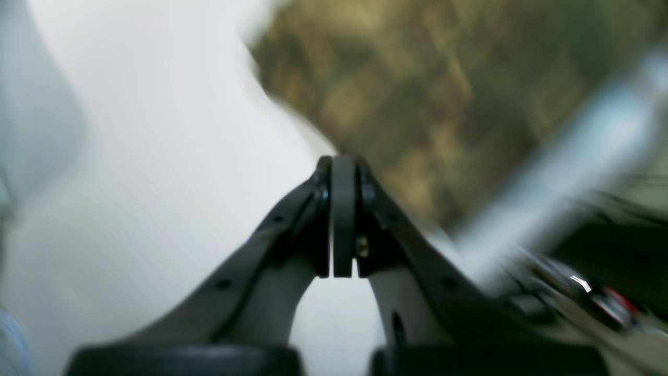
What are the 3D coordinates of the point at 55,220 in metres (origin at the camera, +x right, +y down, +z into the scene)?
(-0.315, 0.032, 0.309)

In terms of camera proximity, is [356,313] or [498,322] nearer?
[498,322]

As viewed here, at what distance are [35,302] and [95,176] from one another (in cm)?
15.9

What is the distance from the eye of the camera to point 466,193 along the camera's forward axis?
0.799ft

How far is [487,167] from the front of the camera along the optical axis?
0.793 feet

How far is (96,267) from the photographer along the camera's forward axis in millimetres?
285

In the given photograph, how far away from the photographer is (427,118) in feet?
0.801

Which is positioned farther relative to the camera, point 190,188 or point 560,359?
point 190,188

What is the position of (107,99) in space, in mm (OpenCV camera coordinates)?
(-253, -99, 305)

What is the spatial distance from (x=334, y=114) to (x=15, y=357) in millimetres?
449

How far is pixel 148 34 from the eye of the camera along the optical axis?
11.61 inches

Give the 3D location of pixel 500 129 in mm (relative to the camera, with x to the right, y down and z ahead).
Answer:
(136, -52, 240)

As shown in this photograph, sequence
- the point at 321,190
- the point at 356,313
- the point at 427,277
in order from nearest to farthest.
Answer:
1. the point at 427,277
2. the point at 321,190
3. the point at 356,313

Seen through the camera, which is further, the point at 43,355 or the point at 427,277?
the point at 43,355

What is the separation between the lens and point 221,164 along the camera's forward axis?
26.1 centimetres

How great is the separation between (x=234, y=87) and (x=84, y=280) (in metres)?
0.250

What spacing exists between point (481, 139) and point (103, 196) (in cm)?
37.7

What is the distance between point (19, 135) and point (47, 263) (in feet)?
0.569

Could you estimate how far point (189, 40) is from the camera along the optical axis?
10.95 inches

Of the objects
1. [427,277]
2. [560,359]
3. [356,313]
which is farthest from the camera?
[356,313]

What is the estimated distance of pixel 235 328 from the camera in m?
0.055

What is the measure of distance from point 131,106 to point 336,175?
30.0 centimetres

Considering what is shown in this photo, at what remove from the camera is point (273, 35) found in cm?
26.1
